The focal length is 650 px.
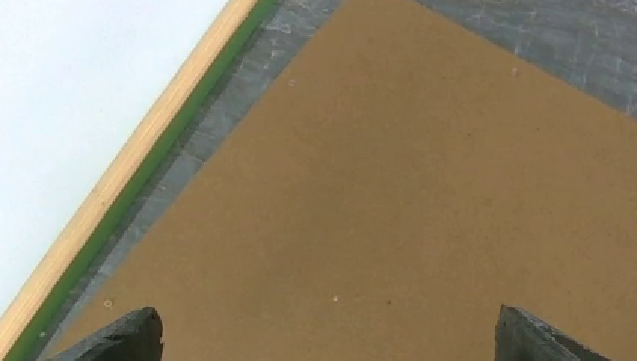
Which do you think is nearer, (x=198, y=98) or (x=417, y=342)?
(x=417, y=342)

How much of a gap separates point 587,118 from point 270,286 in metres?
0.205

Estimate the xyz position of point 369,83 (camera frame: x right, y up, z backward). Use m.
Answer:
(0.031, 0.057, -0.401)

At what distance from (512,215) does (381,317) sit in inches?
3.64

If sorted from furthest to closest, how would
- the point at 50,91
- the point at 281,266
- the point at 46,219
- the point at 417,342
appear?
1. the point at 50,91
2. the point at 46,219
3. the point at 281,266
4. the point at 417,342

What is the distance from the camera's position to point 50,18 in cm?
43.6

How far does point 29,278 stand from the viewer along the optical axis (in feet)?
1.158

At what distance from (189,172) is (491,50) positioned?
0.196 m

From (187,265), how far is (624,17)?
1.023 feet

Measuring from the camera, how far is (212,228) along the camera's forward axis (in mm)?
371

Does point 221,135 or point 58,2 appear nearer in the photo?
point 221,135

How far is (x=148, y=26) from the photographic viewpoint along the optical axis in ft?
1.412

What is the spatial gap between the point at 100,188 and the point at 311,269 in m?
0.128

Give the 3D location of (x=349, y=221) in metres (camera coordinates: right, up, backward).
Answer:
(0.017, -0.023, -0.365)

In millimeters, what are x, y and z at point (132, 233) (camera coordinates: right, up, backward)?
(-108, -31, -379)

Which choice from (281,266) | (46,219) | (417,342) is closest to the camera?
(417,342)

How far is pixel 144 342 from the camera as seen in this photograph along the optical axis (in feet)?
0.445

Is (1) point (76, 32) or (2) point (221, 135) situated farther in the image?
(1) point (76, 32)

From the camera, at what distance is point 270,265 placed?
35.9 centimetres

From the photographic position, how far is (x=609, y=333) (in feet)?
1.063

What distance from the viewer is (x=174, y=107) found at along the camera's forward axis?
0.389 metres

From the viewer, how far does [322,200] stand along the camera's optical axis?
1.220 ft

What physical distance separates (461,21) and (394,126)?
0.298 feet
